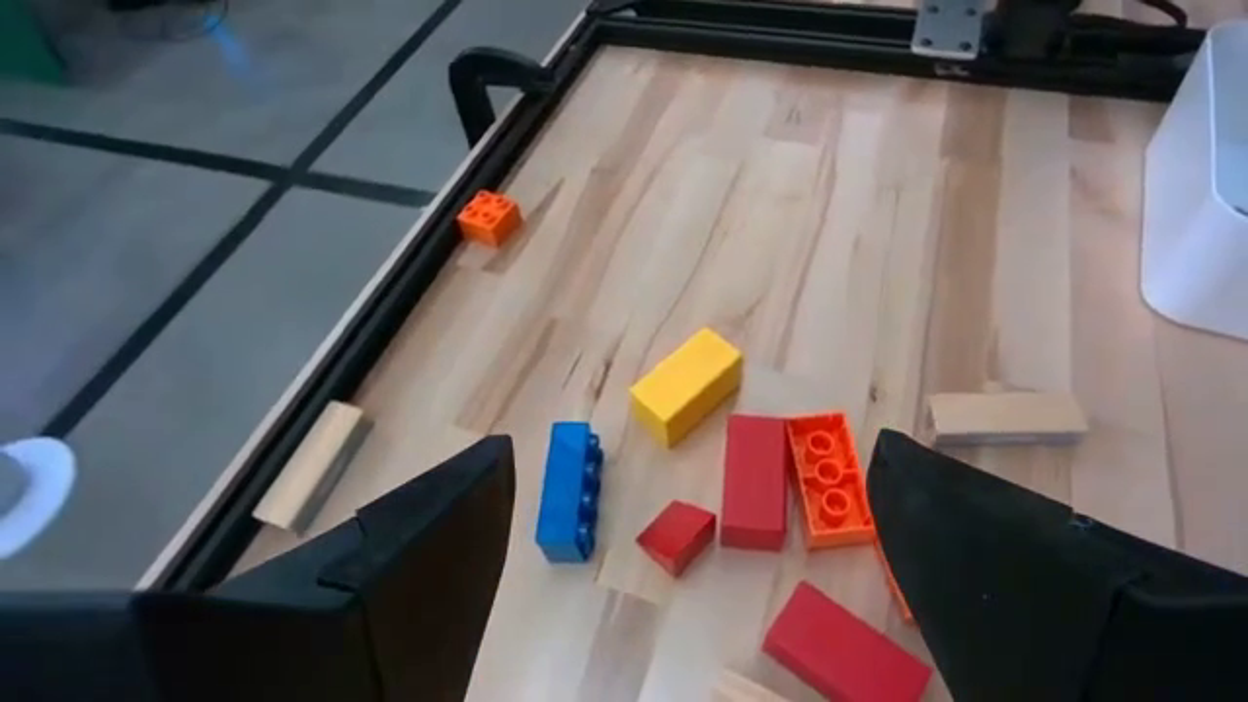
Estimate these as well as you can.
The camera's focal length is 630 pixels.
Operator: How far into the scene is the plain red block at (755, 451), counting from the camera?
Robot: About 31.6 centimetres
Operator: How long is the plain red block at (755, 451) at its longest point?
Robot: About 6.4 centimetres
Operator: From this photo, how wide is the plain red block at (755, 451)?
Robot: About 2.9 centimetres
Operator: What's the range from the camera to the orange block at (839, 519)?
Robot: About 30.2 centimetres
